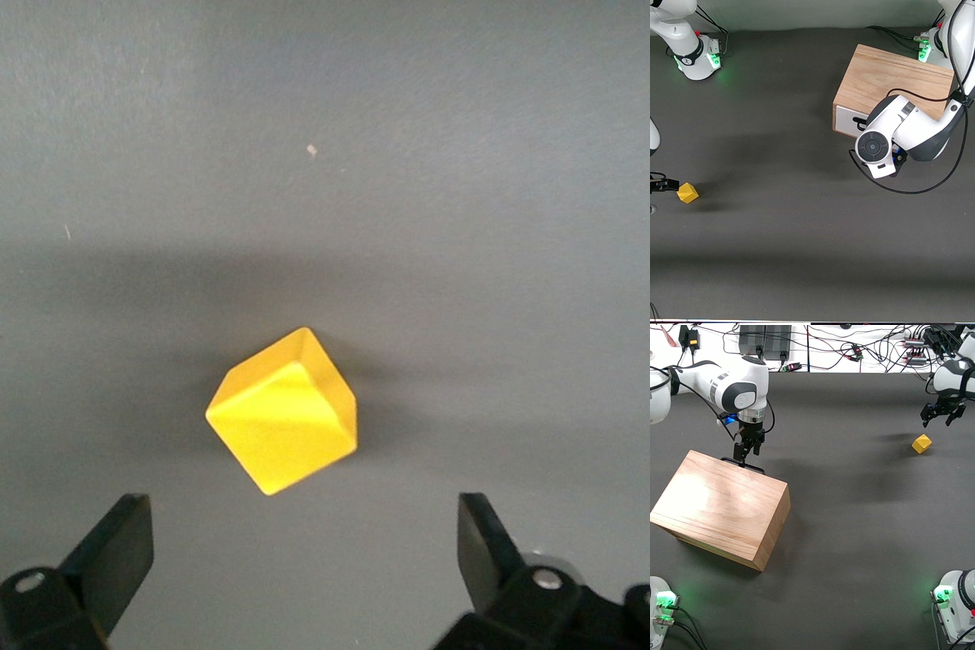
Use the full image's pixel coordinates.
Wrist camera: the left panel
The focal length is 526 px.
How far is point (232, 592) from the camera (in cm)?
31.8
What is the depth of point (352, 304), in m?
0.264
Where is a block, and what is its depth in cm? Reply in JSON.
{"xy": [282, 430], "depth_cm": 22.8}
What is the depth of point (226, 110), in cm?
23.9
